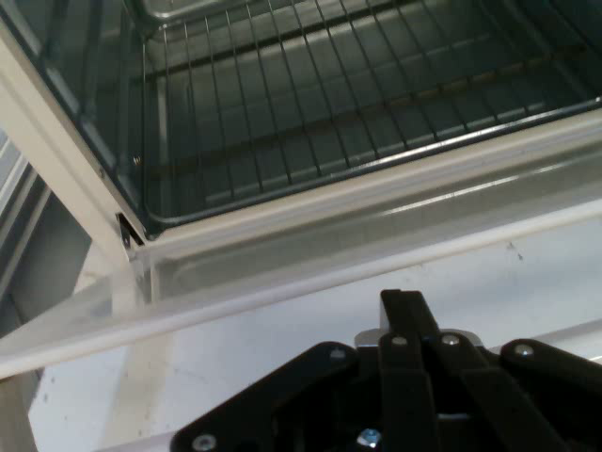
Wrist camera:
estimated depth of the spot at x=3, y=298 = 598 millimeters
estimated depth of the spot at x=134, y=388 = 409 millimeters
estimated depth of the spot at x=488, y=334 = 369 millimeters
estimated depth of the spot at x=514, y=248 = 408 millimeters
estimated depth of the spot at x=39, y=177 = 647 millimeters
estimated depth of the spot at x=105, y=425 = 396 millimeters
